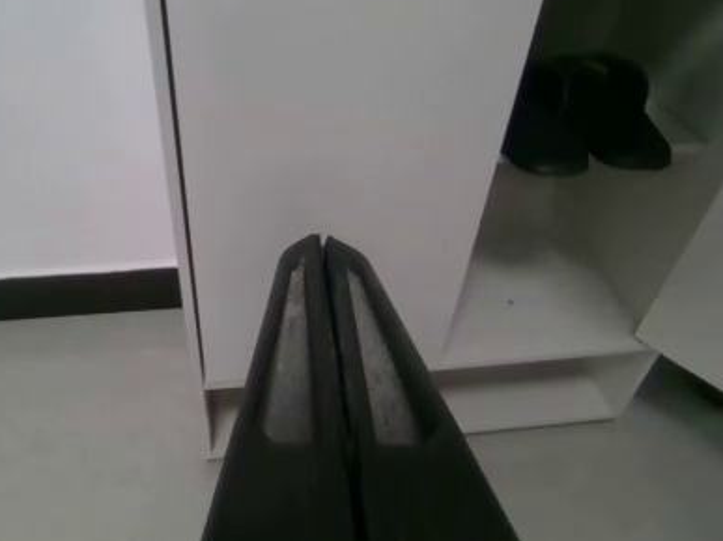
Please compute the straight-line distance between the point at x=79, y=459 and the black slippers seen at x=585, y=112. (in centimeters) 59.0 centimeters
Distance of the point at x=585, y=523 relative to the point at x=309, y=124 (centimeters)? 50.1 centimeters
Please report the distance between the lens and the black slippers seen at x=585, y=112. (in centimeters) 55.7 centimeters
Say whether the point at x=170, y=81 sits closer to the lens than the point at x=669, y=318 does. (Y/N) Y
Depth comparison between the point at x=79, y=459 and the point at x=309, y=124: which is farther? the point at x=79, y=459
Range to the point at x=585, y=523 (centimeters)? 64.2 centimeters
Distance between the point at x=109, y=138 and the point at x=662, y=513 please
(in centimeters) 68.7 centimeters
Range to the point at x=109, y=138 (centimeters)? 61.6 centimeters
